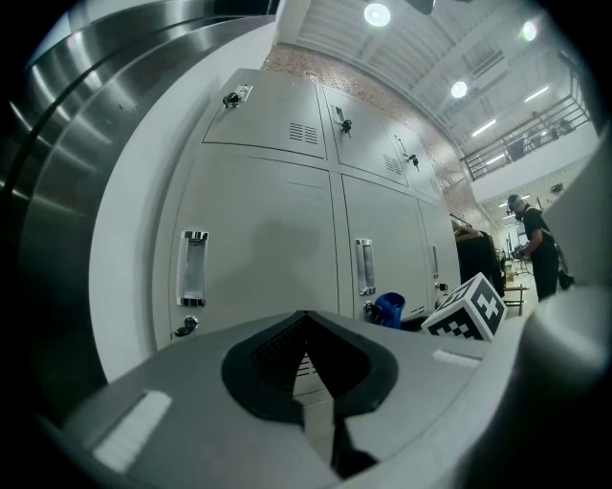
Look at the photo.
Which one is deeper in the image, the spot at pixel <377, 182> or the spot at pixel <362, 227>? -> The spot at pixel <377, 182>.
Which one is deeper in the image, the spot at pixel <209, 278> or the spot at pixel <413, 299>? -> The spot at pixel <413, 299>.
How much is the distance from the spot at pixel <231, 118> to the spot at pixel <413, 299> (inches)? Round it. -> 24 inches.
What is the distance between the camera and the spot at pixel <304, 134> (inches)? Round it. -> 11 inches.
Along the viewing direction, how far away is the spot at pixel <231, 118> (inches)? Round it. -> 9 inches.
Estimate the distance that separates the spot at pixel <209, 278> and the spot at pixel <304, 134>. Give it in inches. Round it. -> 14 inches.
